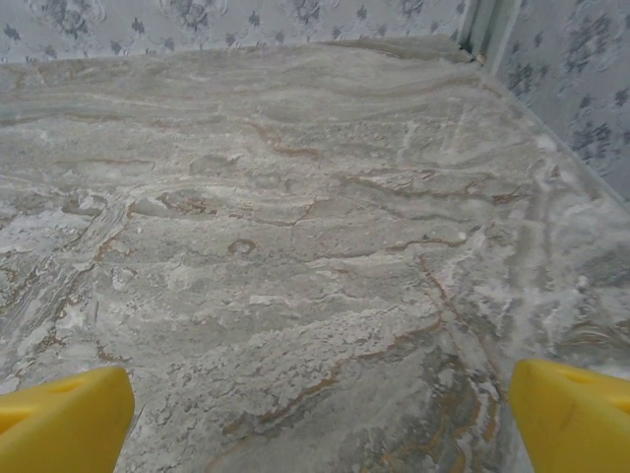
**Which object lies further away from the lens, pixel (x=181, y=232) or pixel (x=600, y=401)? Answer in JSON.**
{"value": "pixel (x=181, y=232)"}

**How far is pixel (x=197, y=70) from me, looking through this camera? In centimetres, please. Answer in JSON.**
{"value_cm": 35.1}

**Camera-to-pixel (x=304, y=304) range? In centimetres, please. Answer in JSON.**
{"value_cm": 18.8}

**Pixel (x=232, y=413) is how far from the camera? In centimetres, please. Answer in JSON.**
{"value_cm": 15.3}

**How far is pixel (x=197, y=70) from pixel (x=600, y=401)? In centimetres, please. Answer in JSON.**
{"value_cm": 37.3}

